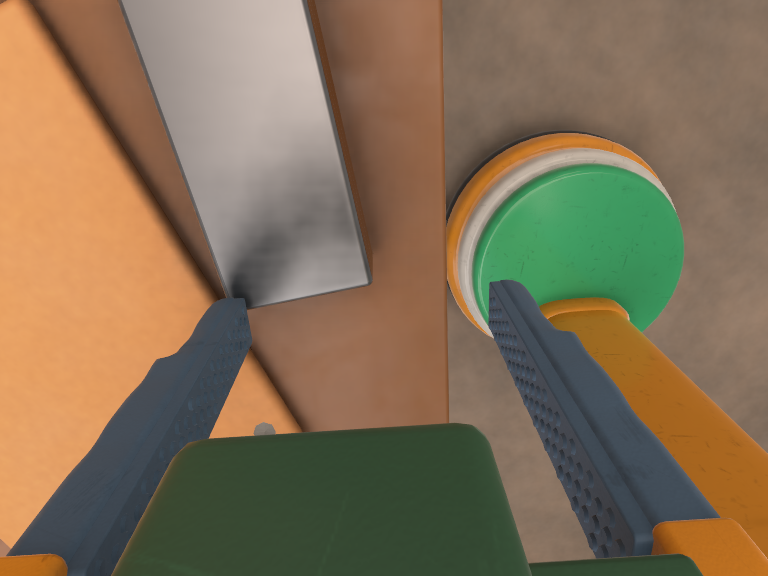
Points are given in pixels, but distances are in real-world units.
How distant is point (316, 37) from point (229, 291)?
83 millimetres

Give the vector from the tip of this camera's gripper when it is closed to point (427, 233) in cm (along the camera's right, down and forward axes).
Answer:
(2.2, -2.9, 2.3)

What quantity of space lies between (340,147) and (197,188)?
4.6cm

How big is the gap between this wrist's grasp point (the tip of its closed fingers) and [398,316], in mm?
39

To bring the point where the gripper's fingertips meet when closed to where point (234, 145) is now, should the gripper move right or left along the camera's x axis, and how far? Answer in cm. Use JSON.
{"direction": "left", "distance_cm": 3.9}

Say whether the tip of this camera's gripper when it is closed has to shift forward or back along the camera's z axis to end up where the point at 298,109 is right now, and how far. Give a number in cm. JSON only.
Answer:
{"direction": "back", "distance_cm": 2.4}

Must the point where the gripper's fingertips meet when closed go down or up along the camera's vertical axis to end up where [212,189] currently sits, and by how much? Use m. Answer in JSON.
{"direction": "up", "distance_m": 0.038}

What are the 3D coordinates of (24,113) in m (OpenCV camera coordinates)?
(-0.118, -0.057, 0.164)

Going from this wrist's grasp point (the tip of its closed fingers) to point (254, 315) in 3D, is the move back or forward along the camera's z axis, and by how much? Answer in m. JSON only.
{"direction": "forward", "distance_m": 0.035}

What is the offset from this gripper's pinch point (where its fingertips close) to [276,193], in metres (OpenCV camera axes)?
(-0.028, -0.037, -0.014)

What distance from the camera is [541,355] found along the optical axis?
0.120 metres

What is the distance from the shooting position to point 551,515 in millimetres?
1321

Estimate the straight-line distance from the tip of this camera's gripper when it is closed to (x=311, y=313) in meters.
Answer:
0.043

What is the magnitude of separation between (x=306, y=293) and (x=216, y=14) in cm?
8.5

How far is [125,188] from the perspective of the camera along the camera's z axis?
17.4 centimetres

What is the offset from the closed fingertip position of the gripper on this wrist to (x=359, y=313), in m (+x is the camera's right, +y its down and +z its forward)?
(-0.005, 0.002, 0.036)

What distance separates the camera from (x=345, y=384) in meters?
0.218

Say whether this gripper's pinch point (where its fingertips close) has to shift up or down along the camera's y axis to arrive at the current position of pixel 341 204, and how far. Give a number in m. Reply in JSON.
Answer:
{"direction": "up", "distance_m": 0.034}

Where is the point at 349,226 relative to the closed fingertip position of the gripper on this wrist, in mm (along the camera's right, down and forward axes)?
(-6, -28, -10)

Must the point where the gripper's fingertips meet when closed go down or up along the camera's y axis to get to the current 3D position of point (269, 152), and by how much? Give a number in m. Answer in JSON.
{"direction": "up", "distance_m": 0.049}
